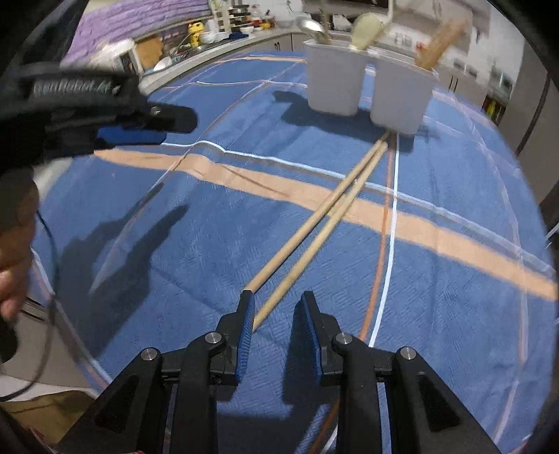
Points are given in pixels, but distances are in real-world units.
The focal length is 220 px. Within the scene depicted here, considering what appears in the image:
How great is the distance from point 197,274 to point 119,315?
3.02 inches

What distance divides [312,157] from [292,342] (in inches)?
6.22

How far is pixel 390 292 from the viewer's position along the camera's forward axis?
0.407 feet

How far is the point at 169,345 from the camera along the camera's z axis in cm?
11.7

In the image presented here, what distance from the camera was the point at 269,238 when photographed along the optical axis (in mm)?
150

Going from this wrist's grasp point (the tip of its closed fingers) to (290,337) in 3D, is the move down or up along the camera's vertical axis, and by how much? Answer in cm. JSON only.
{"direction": "down", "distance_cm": 2.0}

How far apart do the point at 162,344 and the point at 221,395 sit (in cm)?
5.1

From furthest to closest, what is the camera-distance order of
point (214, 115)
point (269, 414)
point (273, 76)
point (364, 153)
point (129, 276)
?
1. point (273, 76)
2. point (214, 115)
3. point (364, 153)
4. point (129, 276)
5. point (269, 414)

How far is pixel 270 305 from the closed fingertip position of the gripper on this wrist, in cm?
0.5

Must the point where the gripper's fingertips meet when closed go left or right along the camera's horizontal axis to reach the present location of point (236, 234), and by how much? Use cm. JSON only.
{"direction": "left", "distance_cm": 3.0}

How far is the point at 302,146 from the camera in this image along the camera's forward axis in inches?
7.78

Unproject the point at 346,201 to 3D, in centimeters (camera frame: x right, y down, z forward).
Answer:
(5.6, -3.2, 16.2)

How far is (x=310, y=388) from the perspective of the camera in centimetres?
10.1

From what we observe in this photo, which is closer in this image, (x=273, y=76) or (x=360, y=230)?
(x=360, y=230)

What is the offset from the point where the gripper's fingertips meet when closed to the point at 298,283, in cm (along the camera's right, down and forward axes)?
(1.3, -1.0, 0.4)

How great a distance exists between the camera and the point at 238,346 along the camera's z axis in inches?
3.01

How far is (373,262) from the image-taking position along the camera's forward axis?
0.14 meters

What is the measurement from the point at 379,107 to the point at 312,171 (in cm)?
13.2

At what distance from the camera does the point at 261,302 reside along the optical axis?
12.9cm

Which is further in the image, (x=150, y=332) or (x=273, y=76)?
(x=273, y=76)

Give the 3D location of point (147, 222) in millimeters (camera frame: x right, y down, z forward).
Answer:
(-114, -17, 166)

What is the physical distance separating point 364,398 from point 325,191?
0.491 feet

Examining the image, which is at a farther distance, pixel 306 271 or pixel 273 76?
pixel 273 76

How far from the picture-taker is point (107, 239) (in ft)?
0.53

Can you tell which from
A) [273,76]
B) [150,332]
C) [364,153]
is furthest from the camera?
[273,76]

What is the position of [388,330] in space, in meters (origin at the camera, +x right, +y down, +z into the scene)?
(0.070, 0.055, 0.112)

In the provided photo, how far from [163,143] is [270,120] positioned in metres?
0.14
